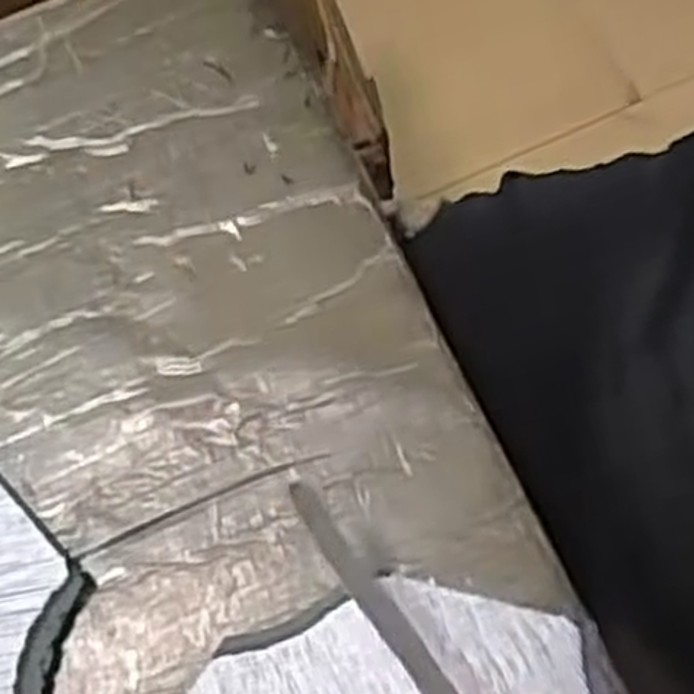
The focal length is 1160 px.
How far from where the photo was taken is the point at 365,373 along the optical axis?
1.298 feet

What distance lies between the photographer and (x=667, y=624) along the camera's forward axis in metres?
0.399

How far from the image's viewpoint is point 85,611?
0.374m

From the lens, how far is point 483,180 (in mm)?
1289

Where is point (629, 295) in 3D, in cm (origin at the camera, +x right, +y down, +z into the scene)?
(10.5, -1.9, 43.4)

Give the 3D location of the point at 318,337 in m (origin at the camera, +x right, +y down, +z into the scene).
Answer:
(-0.010, -0.003, 0.399)

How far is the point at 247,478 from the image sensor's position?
387mm

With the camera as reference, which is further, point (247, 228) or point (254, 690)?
point (247, 228)

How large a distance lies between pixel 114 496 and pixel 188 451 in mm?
29

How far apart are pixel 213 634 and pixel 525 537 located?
0.347 feet

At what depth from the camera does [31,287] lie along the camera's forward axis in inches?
15.99

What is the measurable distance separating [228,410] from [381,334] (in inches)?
2.31

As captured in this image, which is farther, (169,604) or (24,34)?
(24,34)

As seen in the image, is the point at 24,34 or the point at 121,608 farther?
the point at 24,34

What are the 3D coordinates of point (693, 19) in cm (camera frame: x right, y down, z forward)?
(40.7, -38.5, 136.9)

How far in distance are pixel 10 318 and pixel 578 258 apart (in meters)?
0.219

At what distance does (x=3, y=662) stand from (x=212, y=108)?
205 mm

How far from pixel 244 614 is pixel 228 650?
15 millimetres

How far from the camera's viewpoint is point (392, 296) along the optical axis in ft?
1.327

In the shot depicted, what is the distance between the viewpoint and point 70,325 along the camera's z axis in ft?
1.317

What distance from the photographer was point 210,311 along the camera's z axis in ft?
1.320
